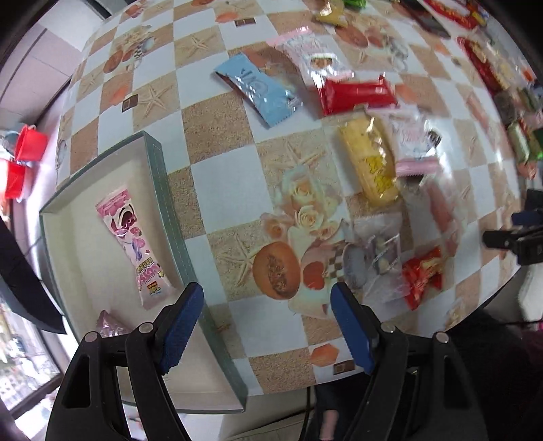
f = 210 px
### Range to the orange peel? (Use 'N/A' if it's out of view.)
N/A

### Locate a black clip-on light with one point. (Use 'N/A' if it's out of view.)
N/A

### Please tell me the depth of the pink strawberry snack pack at (134, 244) as seen from the camera. (Use 'N/A' if it's out of view.)
approximately 0.167 m

### From this vantage point, how far off is the blue pack? (Use 'N/A' if it's out of view.)
approximately 0.162 m

### Check whether the camera can see a red pack.
yes

### Using depth, how far is point (144, 200) from point (376, 304)?
approximately 0.249 m

### Quick one: depth of the yellow pack? (Use 'N/A' if it's out of view.)
approximately 0.155 m

